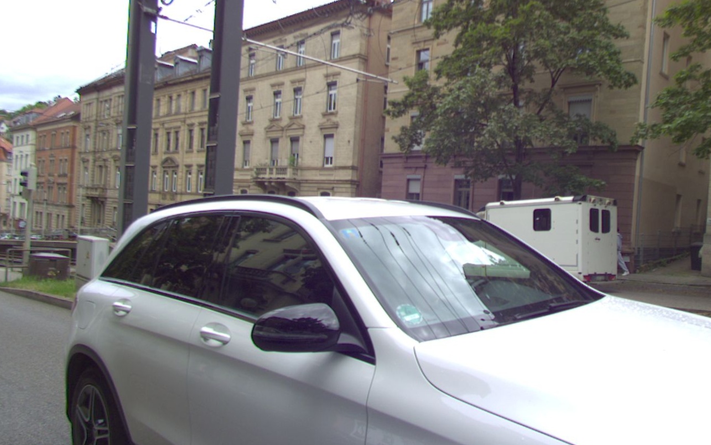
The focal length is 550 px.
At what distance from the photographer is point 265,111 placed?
41.3 meters

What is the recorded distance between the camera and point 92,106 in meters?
67.6

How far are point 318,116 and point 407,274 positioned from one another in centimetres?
3391

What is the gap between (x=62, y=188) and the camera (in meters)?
74.3

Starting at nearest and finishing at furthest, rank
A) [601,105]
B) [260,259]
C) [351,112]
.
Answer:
[260,259] < [601,105] < [351,112]

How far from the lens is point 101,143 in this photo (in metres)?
65.5

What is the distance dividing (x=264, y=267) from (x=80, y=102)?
90.0m

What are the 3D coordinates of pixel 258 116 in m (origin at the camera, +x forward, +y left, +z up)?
(41.89, 7.04, 7.60)

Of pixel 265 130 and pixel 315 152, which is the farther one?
pixel 265 130

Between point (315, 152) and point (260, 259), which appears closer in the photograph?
point (260, 259)

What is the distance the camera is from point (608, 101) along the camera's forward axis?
22261mm

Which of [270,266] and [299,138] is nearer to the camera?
[270,266]

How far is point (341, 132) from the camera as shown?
1374 inches

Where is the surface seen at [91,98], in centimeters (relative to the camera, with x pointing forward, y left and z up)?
(6774, 3025, 1397)

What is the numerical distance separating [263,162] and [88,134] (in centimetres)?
3626

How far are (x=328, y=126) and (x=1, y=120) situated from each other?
1907 cm

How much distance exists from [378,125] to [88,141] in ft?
153

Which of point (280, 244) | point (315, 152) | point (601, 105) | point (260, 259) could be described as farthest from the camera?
point (315, 152)

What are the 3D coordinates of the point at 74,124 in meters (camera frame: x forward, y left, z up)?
(72.24, 34.19, 11.72)

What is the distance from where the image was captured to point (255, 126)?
1659 inches

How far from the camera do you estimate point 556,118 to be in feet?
69.2

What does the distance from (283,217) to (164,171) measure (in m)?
52.4

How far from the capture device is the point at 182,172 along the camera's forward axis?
50.4m
